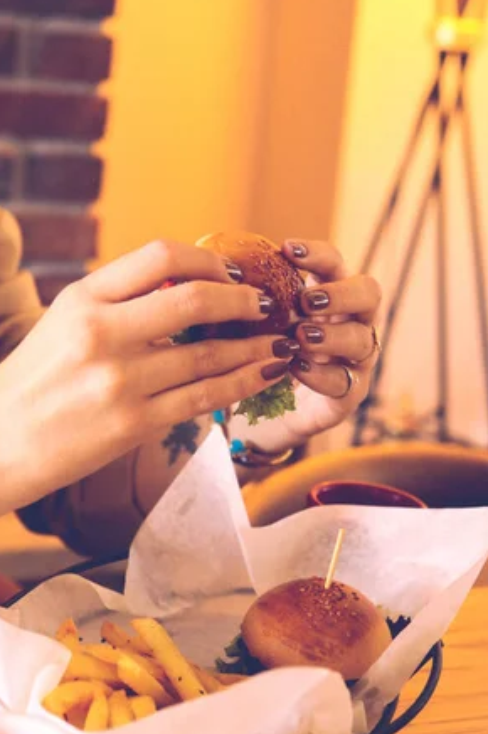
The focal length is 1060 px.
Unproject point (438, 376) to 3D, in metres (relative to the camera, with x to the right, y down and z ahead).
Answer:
(0.51, 0.02, 2.80)

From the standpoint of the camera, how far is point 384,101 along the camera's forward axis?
2.59 m

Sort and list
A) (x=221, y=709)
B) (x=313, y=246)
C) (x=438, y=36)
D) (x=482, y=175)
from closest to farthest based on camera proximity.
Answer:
(x=221, y=709) < (x=313, y=246) < (x=438, y=36) < (x=482, y=175)

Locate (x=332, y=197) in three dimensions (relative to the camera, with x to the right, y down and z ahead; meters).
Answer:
(0.22, -0.41, 2.61)

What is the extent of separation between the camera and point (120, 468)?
116 centimetres

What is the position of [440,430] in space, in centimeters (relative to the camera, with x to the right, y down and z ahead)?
(48, 15, 260)

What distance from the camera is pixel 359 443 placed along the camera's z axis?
2.50 m

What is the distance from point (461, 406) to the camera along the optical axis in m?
2.81

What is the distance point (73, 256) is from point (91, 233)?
0.18ft

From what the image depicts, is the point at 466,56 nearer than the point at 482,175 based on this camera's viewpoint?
Yes

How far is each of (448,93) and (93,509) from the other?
186 centimetres

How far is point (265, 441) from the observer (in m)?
1.08

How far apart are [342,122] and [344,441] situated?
31.2 inches

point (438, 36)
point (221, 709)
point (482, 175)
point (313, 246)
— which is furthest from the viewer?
point (482, 175)

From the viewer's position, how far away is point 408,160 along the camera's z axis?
235cm

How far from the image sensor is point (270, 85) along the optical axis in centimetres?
275

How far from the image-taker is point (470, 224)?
271cm

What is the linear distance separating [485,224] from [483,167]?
0.48 ft

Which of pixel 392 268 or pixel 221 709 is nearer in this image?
pixel 221 709

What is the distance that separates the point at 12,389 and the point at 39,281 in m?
1.22

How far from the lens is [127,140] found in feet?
8.47

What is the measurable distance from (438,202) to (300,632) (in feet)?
5.95

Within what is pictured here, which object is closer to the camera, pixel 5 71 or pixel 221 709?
pixel 221 709
